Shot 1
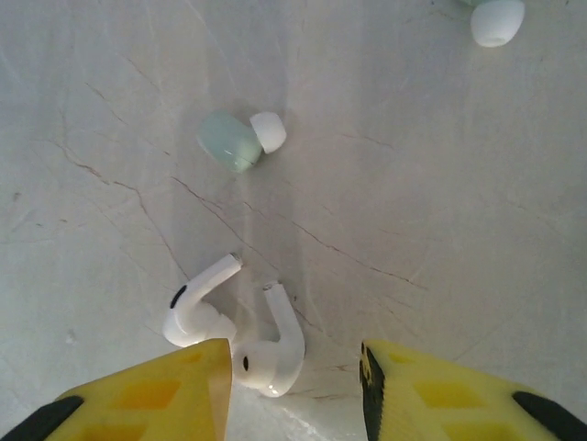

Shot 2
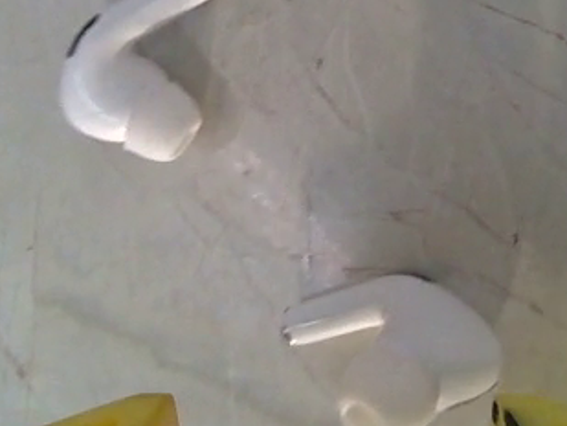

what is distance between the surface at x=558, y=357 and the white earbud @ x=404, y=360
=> 2.2 cm
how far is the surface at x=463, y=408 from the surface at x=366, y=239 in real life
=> 2.8 cm
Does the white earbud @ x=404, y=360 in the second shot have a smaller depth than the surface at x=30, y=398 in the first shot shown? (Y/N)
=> Y
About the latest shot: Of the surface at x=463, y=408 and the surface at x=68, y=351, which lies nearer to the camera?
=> the surface at x=463, y=408
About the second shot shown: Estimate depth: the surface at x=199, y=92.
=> 11.6 cm
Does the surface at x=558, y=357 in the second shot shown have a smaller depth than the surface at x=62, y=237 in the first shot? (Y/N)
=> Y
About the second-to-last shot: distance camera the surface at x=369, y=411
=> 8.3 cm
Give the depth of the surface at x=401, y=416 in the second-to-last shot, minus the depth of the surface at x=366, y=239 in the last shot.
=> -4.6 cm
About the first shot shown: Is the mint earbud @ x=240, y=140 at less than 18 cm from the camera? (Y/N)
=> Y
